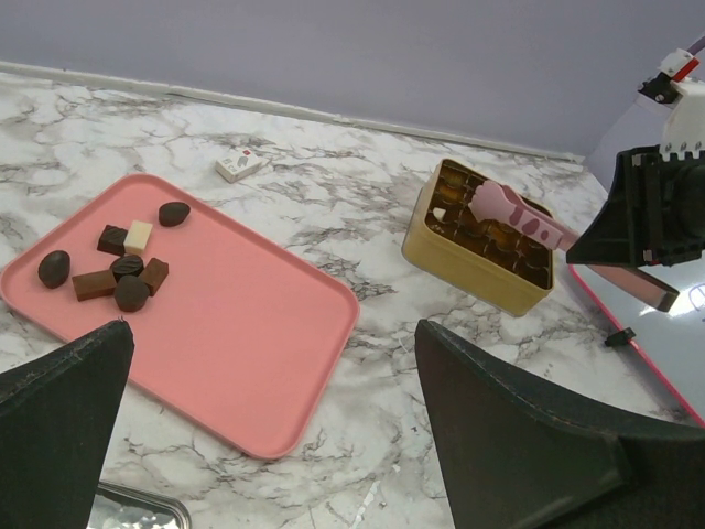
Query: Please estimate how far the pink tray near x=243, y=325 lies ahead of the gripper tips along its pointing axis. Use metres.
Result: 0.184
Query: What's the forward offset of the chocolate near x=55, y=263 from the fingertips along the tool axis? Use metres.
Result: 0.202
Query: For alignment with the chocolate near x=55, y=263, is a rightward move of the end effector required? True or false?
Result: False.
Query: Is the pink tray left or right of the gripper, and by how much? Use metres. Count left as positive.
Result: +0.043
